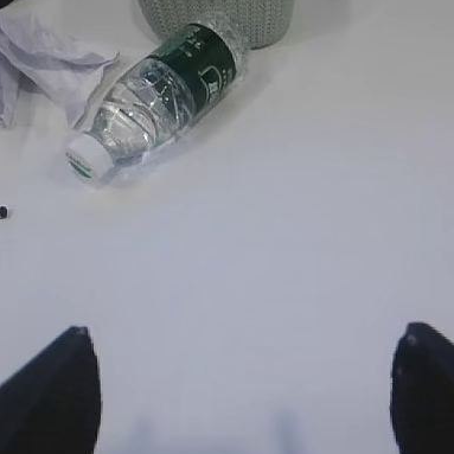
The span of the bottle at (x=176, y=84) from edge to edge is 6 cm.
